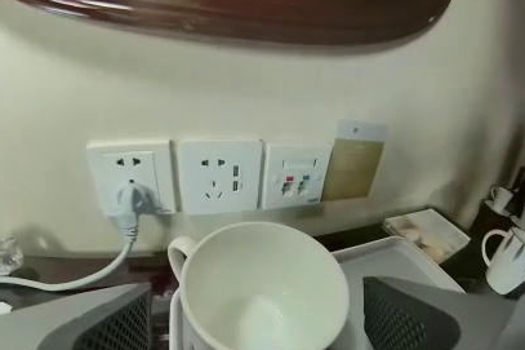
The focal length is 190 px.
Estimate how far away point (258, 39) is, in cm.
15.0
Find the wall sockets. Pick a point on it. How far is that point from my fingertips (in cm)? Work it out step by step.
Where the fingertips would meet: at (272, 275), depth ~ 11.0 cm
Wall sockets: at (216, 176), depth ~ 21.0 cm
Forward = object depth - fingertip depth = 21.0 - 11.0 = 10.0 cm
Right of the fingertips ~ -5.6 cm
Down from the fingertips ~ -6.5 cm
Straight-line distance = sqrt(forward**2 + right**2 + down**2) = sqrt(10.0**2 + (-5.6)**2 + (-6.5)**2) = 13.2 cm
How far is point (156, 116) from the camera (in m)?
0.172
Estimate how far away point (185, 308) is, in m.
0.073
